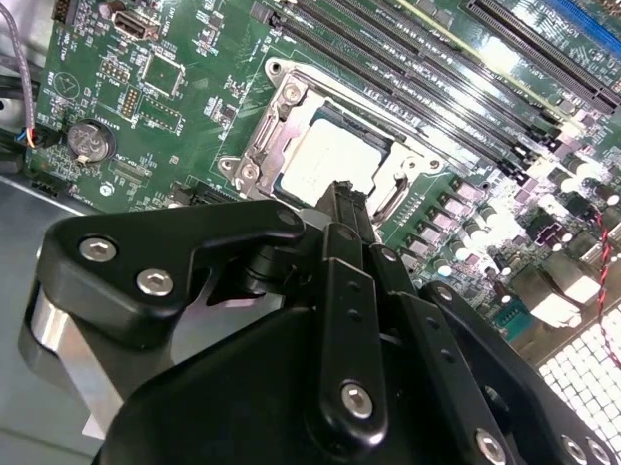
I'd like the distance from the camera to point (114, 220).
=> About 8cm
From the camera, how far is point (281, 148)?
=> About 20cm
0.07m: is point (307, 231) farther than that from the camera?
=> Yes
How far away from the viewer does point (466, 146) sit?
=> About 20cm
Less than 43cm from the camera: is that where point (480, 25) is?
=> Yes
